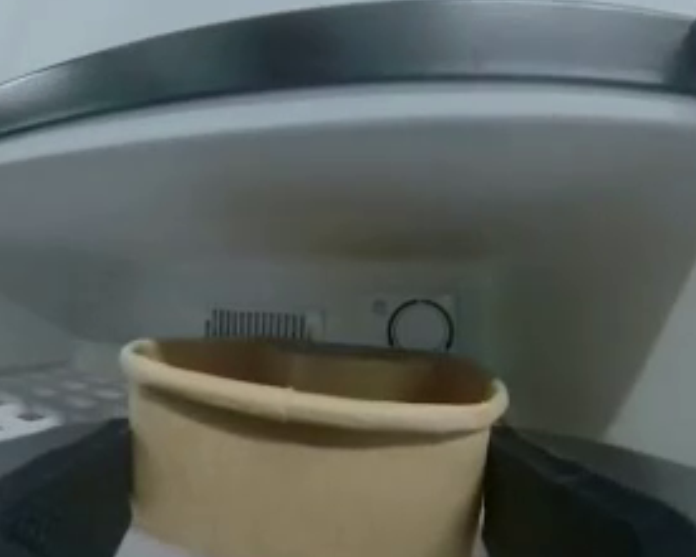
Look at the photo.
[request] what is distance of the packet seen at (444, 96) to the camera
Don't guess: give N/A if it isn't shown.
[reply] N/A
